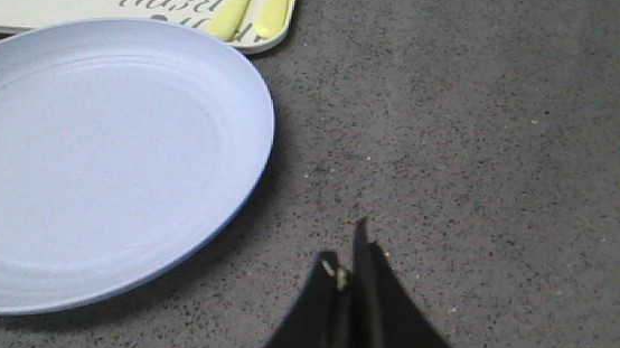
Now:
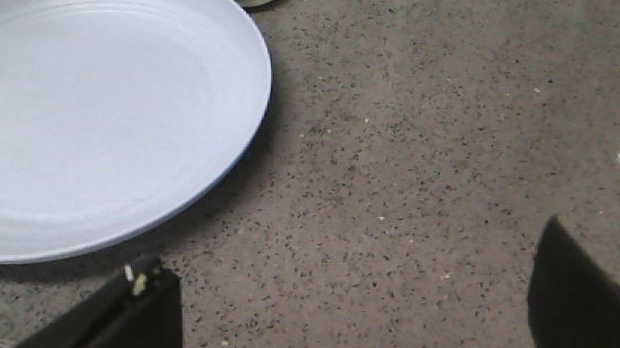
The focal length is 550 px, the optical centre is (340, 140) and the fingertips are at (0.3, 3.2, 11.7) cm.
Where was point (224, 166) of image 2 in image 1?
[231, 210]
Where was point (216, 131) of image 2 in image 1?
[223, 176]
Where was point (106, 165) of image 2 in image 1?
[117, 213]
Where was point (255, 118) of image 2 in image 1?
[260, 162]
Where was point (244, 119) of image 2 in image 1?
[249, 163]
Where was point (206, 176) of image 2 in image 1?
[214, 220]
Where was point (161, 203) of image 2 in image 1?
[171, 248]
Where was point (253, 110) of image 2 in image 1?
[258, 155]
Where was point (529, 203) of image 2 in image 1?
[532, 233]
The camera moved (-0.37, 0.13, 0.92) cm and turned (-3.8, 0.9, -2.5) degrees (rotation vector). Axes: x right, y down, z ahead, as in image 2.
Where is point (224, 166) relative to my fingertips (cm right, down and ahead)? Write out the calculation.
Match in image 1: (231, 210)
Lens distortion: small
Corrected for the turn = (231, 210) rotated by (3.8, -0.9, 2.5) degrees = (221, 168)
Shift in x = 221 − 224 = -3 px, too small to triangulate
Depth by eye ≈ 28.0 cm
Right of the camera = (x − centre x) × depth / focal length = (224 − 340) × 28.0 / 550 = -5.9 cm
Down from the camera = (y − centre y) × depth / focal length = (166 − 140) × 28.0 / 550 = 1.3 cm
From the fingertips = (right, down, depth) − fingertips = (-5.9, 1.3, 28.0) − (0.3, 3.2, 11.7) = (-6.2, -1.9, 16.3) cm
Would the fingertips close on that exact spot? no
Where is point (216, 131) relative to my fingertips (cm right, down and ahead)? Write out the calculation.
Match in image 1: (223, 176)
Lens distortion: small
Corrected for the turn = (223, 176) rotated by (3.8, -0.9, 2.5) degrees = (213, 134)
Shift in x = 213 − 216 = -3 px, too small to triangulate
Depth by eye ≈ 32.1 cm
Right of the camera = (x − centre x) × depth / focal length = (216 − 340) × 32.1 / 550 = -7.2 cm
Down from the camera = (y − centre y) × depth / focal length = (131 − 140) × 32.1 / 550 = -0.5 cm
From the fingertips = (right, down, depth) − fingertips = (-7.2, -0.5, 32.1) − (0.3, 3.2, 11.7) = (-7.5, -3.7, 20.4) cm
Would the fingertips close on that exact spot? no
